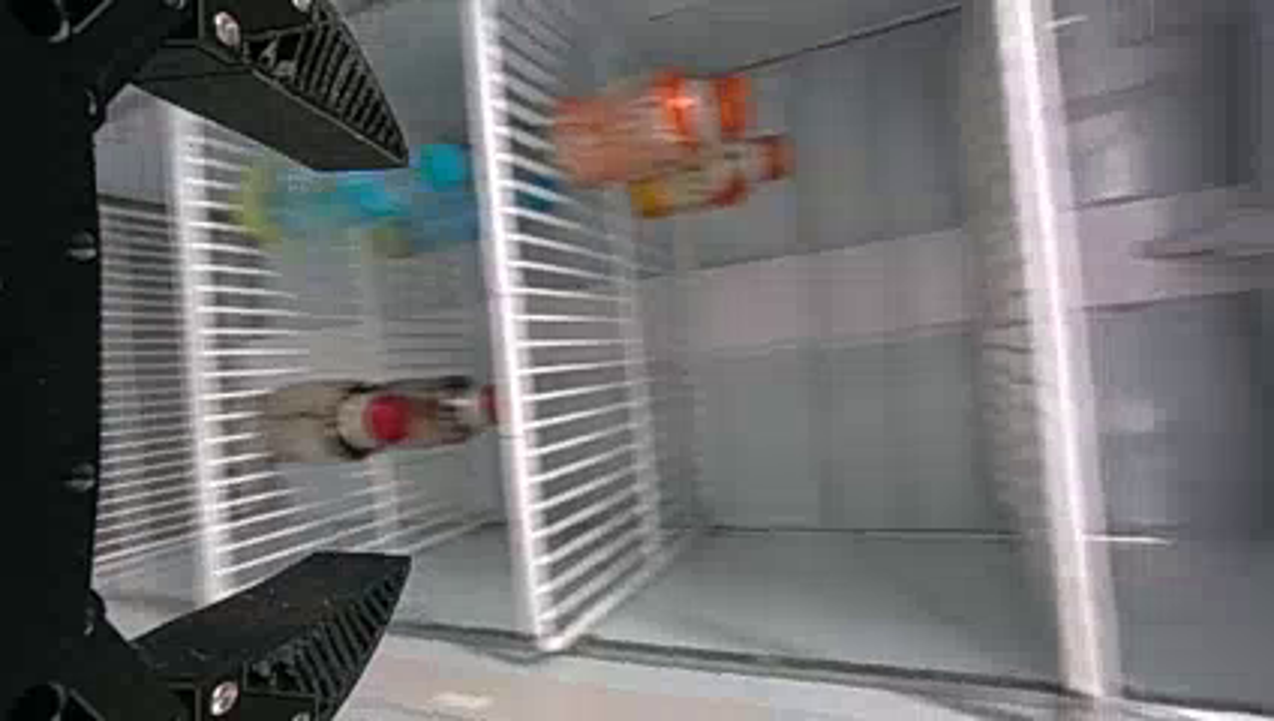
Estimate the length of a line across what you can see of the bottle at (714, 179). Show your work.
Physical span ~ 13.7 cm
Edge pixels: (635, 212), (788, 150)
Apparent span = sqrt((788 - 635)**2 + (212 - 150)**2) = 165 px
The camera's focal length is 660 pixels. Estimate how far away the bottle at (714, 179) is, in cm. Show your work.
Depth = focal length * physical span / apparent span = 660 * 13.7 / 165 = 54.8 cm
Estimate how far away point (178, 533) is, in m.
0.898
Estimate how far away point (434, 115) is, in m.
0.682
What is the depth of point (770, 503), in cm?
68.4
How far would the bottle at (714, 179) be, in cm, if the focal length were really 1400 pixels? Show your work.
Depth = focal length * physical span / apparent span = 1400 * 13.7 / 165 = 116.2 cm
